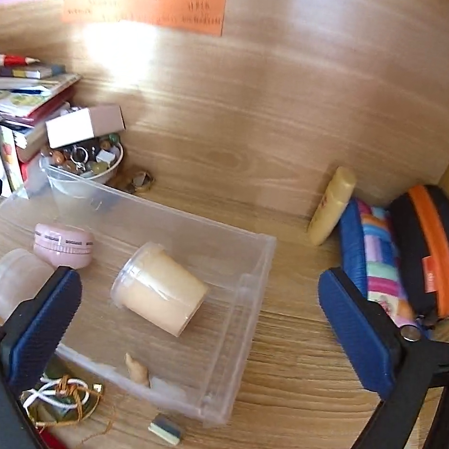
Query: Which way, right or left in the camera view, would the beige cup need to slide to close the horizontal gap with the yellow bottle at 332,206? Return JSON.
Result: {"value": "right"}
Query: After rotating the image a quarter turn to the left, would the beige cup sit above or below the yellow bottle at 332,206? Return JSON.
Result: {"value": "below"}
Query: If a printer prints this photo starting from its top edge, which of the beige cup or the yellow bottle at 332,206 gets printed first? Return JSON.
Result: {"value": "the yellow bottle"}
